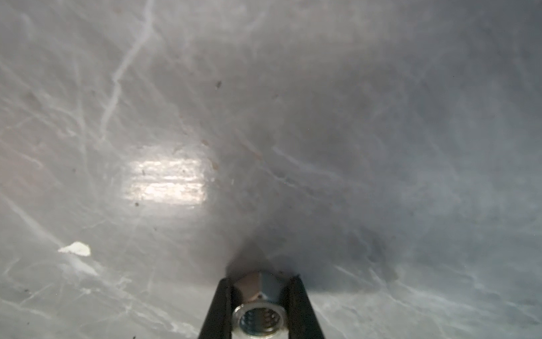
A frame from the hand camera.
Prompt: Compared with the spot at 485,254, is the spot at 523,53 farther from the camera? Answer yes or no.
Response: No

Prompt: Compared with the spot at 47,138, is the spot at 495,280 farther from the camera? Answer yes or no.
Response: Yes

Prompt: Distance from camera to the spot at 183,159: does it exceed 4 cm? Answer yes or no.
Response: Yes

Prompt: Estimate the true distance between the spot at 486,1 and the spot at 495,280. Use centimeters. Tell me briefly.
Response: Straight-line distance, the spot at 486,1 to the spot at 495,280: 10.2 cm.

